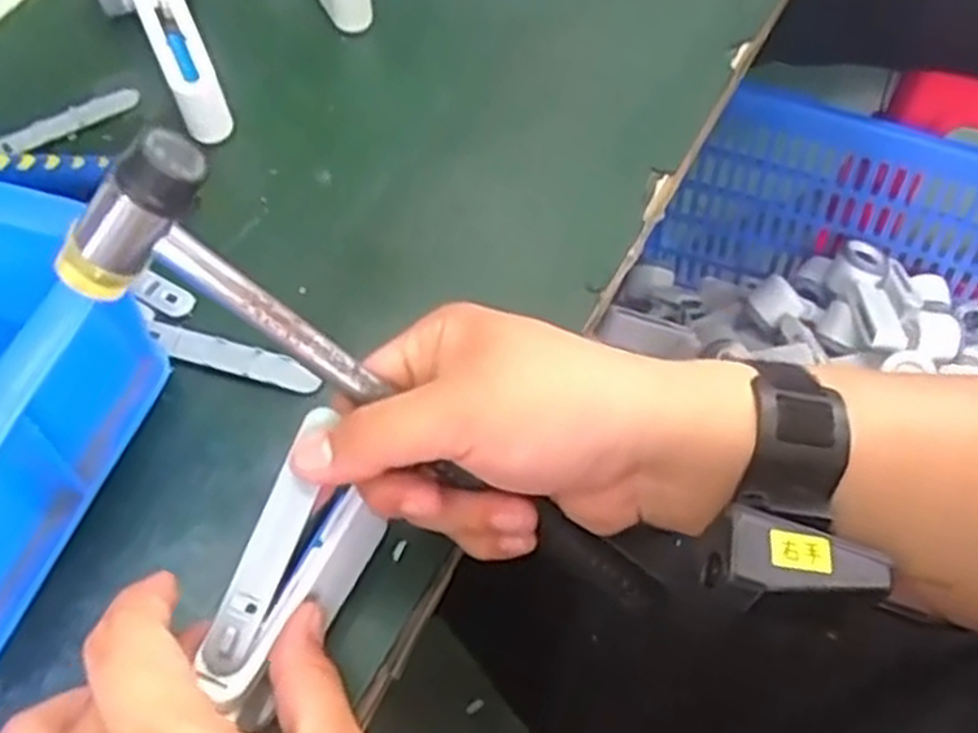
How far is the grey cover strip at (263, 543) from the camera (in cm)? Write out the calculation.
Edge pixels: (332, 410), (214, 674)
True size across the view ≈ 10.0 cm
Size in the image = √((332 − 214)² + (674 − 410)²) = 289 px
Focal length ≈ 950 px
Distance from the camera = focal length × true size / size in the image = 950 × 10.0 / 289 = 32.9 cm
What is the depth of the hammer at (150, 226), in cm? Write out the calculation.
Edge pixels: (72, 233), (661, 591)
True size across the view ≈ 24.3 cm
Size in the image = √((661 − 72)² + (591 − 233)²) = 689 px
Distance from the camera = focal length × true size / size in the image = 950 × 24.3 / 689 = 33.5 cm
